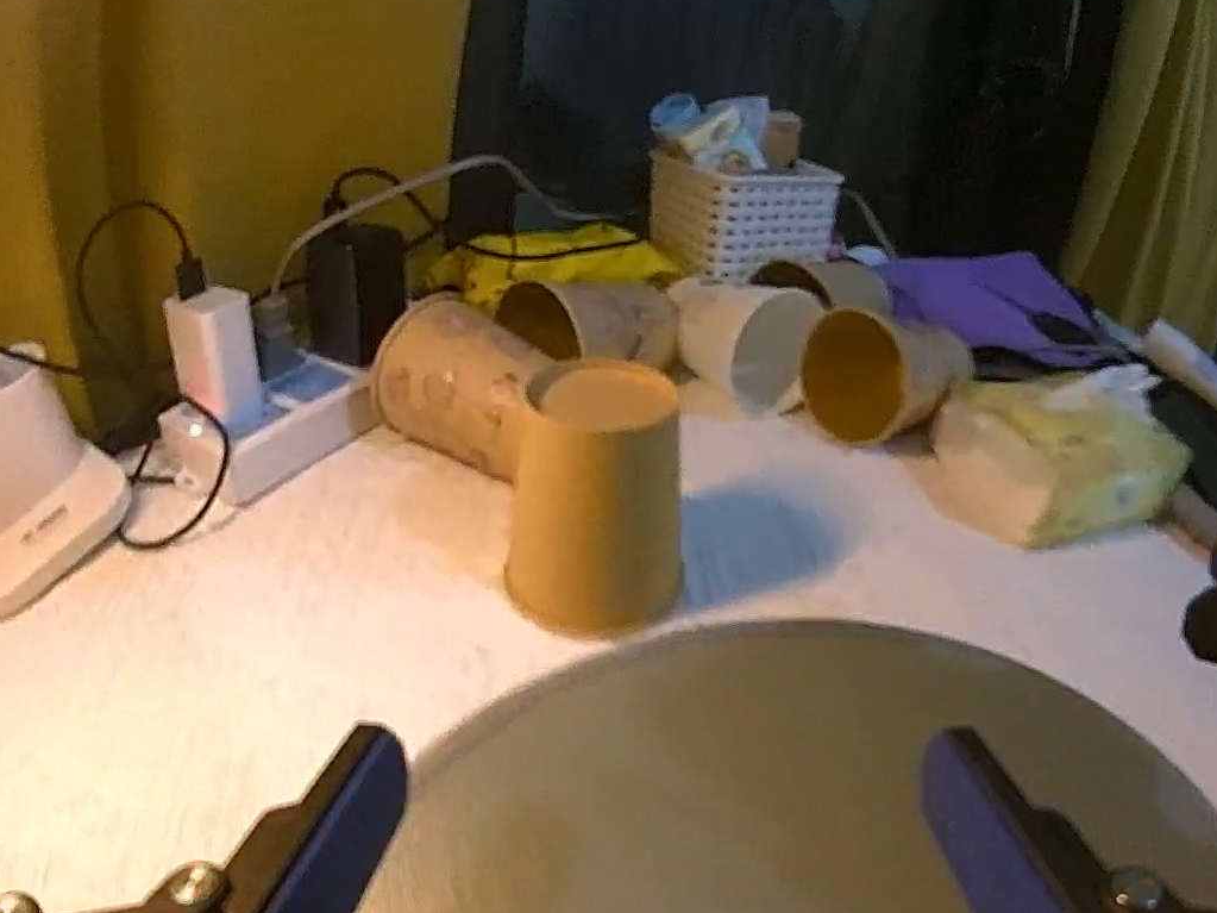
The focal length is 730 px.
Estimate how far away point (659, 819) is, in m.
0.200
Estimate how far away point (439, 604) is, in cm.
26.2
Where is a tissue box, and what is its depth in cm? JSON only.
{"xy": [1042, 464], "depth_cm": 30.2}
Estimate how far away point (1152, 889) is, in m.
0.066
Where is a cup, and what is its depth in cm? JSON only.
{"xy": [600, 469], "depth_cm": 22.5}
